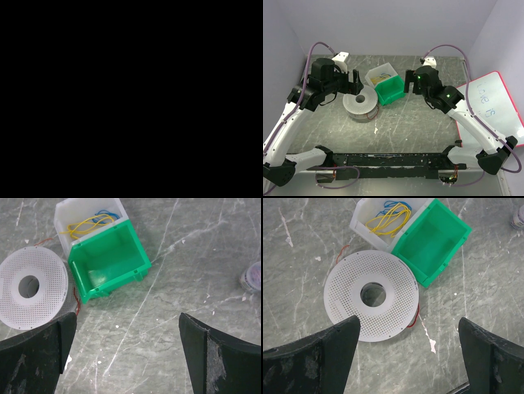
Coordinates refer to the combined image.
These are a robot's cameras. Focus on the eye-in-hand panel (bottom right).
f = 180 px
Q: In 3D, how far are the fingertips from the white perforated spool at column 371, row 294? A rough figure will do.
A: Distance is 12 inches.
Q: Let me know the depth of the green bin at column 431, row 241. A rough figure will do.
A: About 19 inches from the camera.
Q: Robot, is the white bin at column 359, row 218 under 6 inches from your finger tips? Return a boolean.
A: false
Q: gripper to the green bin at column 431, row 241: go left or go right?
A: Pretty sure it's right.
